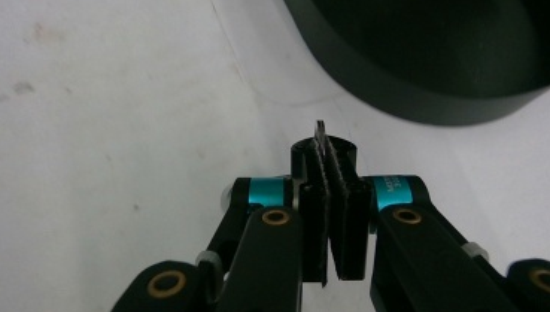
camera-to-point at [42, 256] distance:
13.5 cm
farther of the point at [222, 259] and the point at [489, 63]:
The point at [489, 63]
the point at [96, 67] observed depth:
16.3 cm
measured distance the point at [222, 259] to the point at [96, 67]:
13.6 cm
